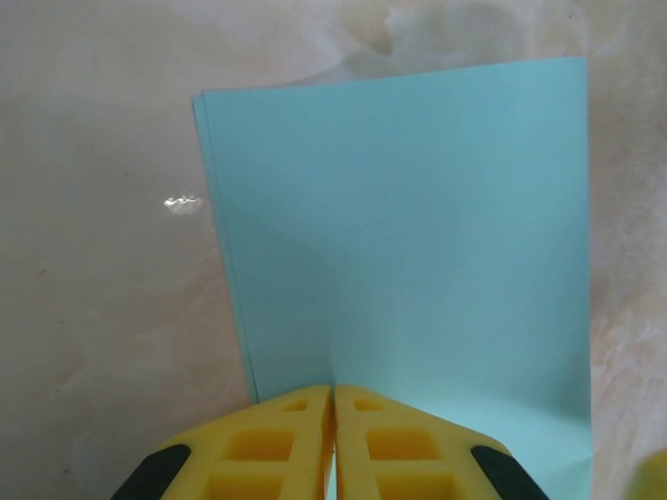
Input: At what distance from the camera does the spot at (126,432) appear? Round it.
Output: 7cm
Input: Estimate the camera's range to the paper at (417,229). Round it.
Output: 10cm
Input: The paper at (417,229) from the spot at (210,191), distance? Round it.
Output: 5cm
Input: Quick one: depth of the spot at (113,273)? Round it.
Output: 7cm
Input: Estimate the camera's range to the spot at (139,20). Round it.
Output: 6cm
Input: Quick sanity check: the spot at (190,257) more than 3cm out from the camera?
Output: yes
